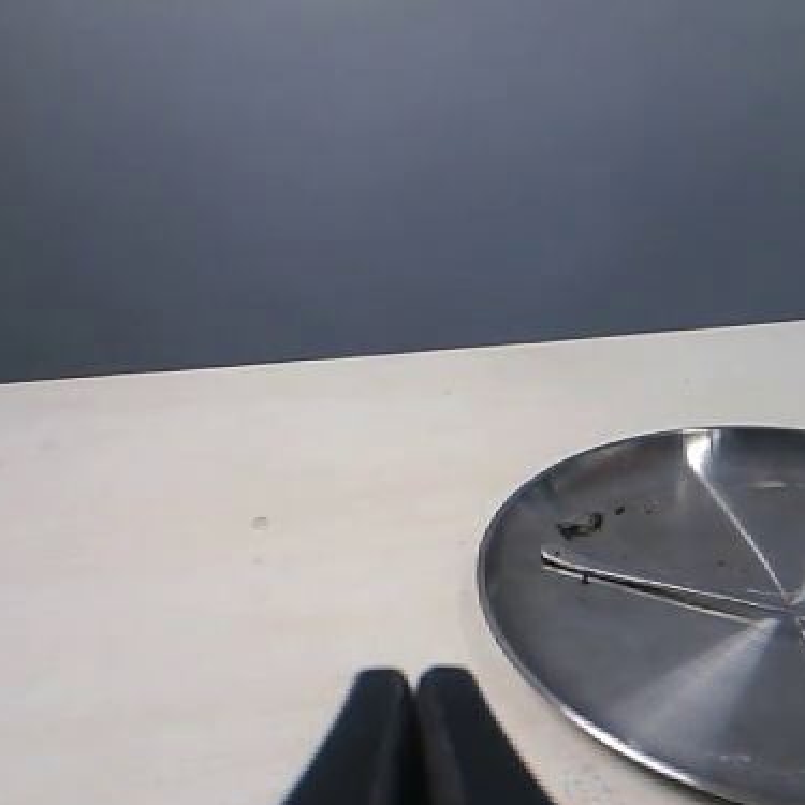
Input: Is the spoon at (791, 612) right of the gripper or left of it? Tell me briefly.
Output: The spoon at (791, 612) lies to the gripper's right.
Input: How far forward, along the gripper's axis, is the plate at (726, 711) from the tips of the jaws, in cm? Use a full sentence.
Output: Moving straight along its axis, the tool tip reaches the level of the plate at (726, 711) after 23.3 centimetres.
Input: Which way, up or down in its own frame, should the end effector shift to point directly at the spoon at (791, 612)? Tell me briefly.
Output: Go down.
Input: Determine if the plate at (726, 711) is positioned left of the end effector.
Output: no
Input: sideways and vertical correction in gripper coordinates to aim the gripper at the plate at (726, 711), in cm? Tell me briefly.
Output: Shift 11.8 centimetres to the right and 14.9 centimetres down.
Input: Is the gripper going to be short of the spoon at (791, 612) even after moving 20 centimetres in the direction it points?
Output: yes
